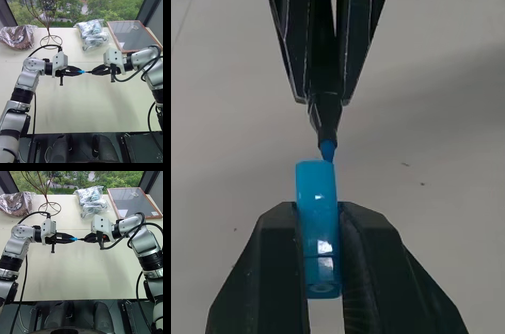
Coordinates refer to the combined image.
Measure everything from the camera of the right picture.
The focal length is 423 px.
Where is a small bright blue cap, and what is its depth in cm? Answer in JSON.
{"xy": [318, 213], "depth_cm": 9.6}
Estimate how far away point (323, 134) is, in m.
0.12
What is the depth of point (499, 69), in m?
0.29
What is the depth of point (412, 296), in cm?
6.7
